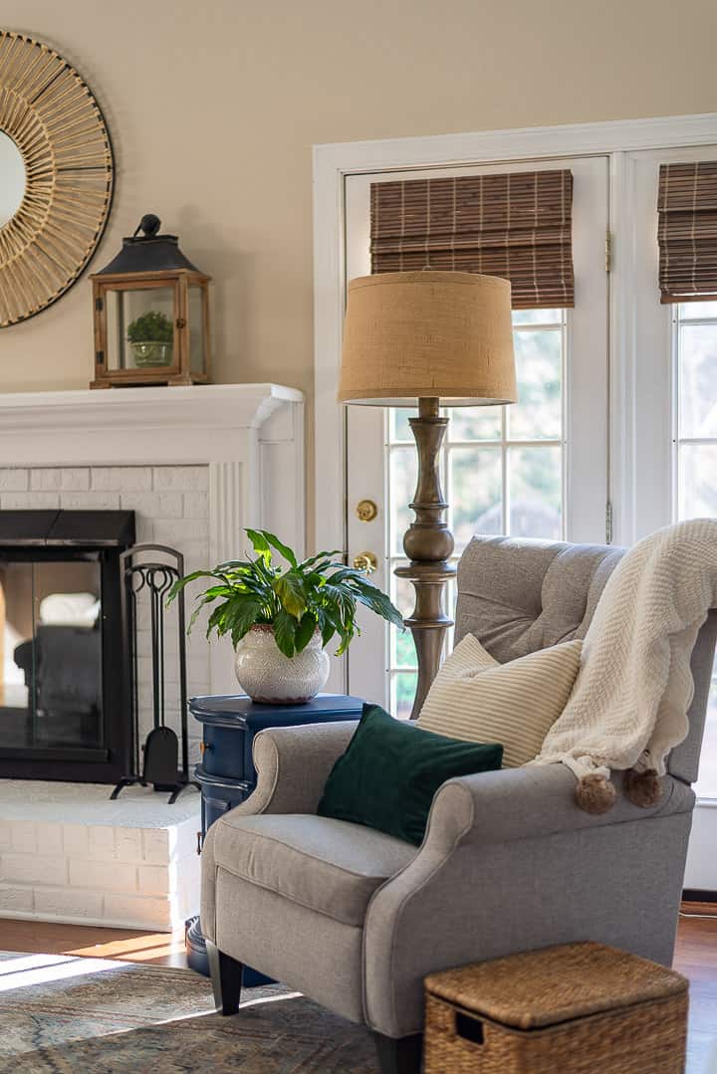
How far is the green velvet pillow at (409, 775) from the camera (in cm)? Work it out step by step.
Edges: (358, 722), (501, 768)
True span ~ 30.4 cm
Span in pixels = sqrt((501 - 358)**2 + (768 - 722)**2) = 150 px
Focal length ~ 1280 px
Depth = focal length * true span / span in pixels = 1280 * 30.4 / 150 = 259.4 cm
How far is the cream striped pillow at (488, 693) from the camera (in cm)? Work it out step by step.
Edges: (573, 640), (513, 768)
True span ~ 29.5 cm
Span in pixels = sqrt((573 - 513)**2 + (768 - 640)**2) = 141 px
Depth = focal length * true span / span in pixels = 1280 * 29.5 / 141 = 267.8 cm
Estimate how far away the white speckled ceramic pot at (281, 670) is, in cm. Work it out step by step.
Edges: (234, 665), (329, 665)
True span ~ 22.9 cm
Span in pixels = 329 - 234 = 95 px
Depth = focal length * true span / span in pixels = 1280 * 22.9 / 95 = 308.5 cm
